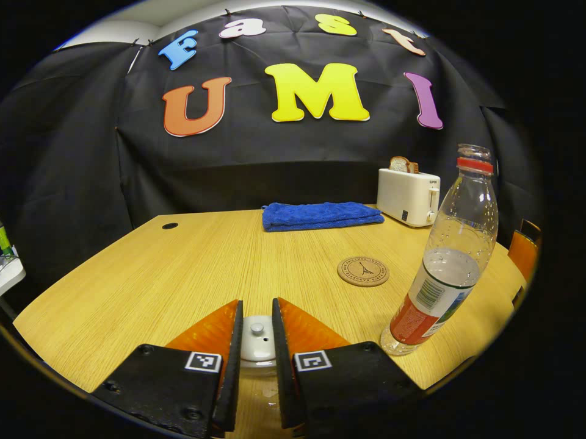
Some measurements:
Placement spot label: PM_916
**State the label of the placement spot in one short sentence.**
The placement spot is labeled PM_916.

**For this image, determine the depth of the coaster located at [364, 272]. Measure in cm. Reply in plain English.**
The camera sees the coaster located at [364, 272] at a depth of 29.8 centimeters.

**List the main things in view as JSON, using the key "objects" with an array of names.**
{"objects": ["gripper", "wooden table", "bottle", "round coaster", "blue towel", "toaster", "bread", "black curtain", "colorful letters"]}

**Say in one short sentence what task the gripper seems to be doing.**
The gripper seems to be handling a small white object at a wooden table, perhaps to place it somewhere.

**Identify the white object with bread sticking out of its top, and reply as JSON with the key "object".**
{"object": "toaster"}

